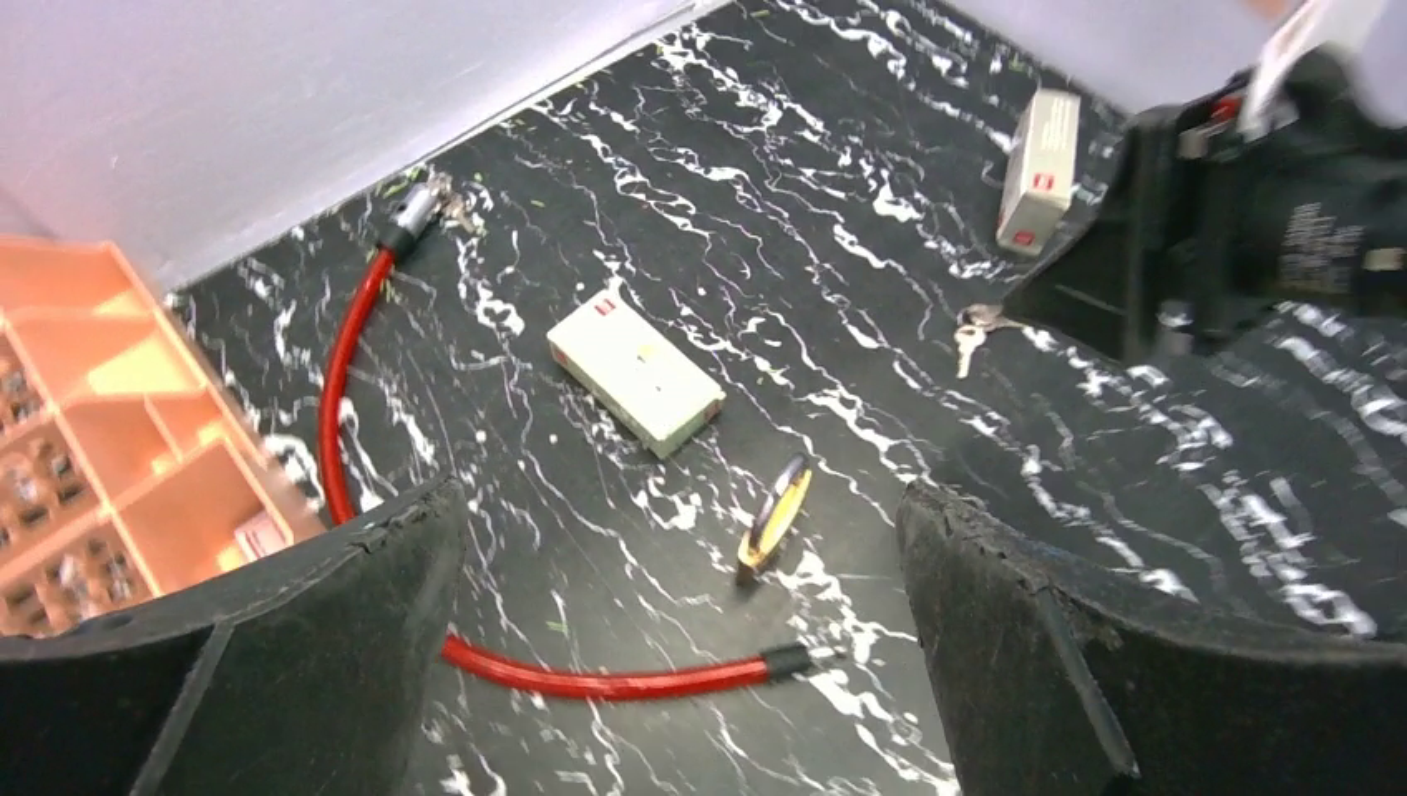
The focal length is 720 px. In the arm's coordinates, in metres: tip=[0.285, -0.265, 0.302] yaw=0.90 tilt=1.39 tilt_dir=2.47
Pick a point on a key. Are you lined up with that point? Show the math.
Key: at (978, 332)
Where the gripper would land, going straight down: (686, 686)
Offset right in the image ≈ 0.208 m
Offset up in the image ≈ 0.238 m
Image right, in the arm's axes = (cos(yaw), sin(yaw)) = (cos(0.90), sin(0.90)) = (0.622, 0.783)
Image up, in the arm's axes = (-sin(yaw), cos(yaw)) = (-0.783, 0.622)
Move = offset right × image right + offset up × image up = 0.208 × (0.622, 0.783) + 0.238 × (-0.783, 0.622) = (-0.057, 0.311) m
New position = tip + move = (0.285, -0.265) + (-0.057, 0.311) = (0.228, 0.046) m
Distance to move = √((-0.057)² + 0.311²) = 0.316 m
Lined up (within 0.02 m)? 0.316 ≥ 0.02, so no
